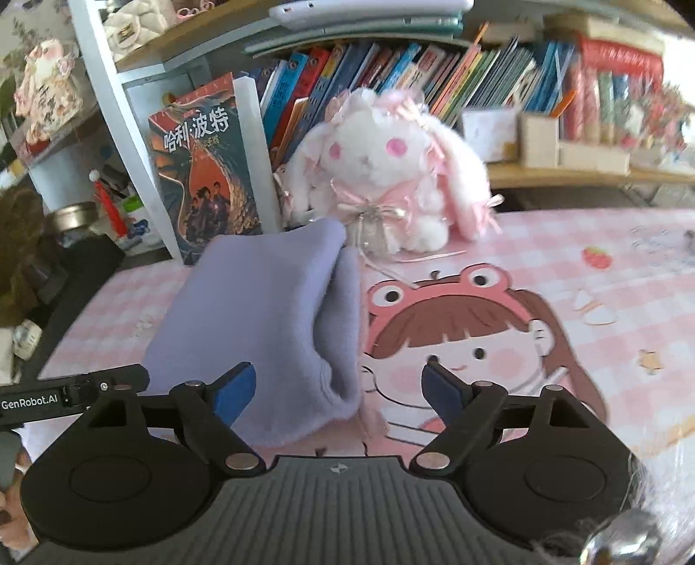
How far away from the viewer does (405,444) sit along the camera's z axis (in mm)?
191

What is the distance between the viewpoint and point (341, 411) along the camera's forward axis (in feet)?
0.52

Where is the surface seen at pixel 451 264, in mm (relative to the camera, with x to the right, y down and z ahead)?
(117, -26, 315)

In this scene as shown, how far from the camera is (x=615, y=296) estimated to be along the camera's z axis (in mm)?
222

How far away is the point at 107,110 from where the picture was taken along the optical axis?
0.32 meters

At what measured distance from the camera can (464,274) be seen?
11.82 inches

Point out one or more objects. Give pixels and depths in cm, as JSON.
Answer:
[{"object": "bookshelf", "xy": [435, 78], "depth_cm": 35.7}]

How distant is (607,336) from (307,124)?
1.392ft

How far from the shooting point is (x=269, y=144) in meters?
0.43

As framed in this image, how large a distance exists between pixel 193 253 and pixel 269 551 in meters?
0.45

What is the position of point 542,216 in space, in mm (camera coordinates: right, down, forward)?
(260, -92, 341)

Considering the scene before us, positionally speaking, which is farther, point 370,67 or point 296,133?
point 296,133

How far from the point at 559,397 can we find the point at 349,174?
0.922 feet

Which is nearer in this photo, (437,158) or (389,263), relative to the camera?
(437,158)

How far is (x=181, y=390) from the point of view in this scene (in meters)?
0.08

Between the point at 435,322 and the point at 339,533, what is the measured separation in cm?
24.1

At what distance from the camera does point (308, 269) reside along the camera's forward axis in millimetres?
243

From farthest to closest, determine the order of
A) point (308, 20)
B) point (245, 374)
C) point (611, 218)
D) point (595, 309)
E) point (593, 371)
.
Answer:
point (611, 218) > point (308, 20) > point (595, 309) > point (593, 371) > point (245, 374)
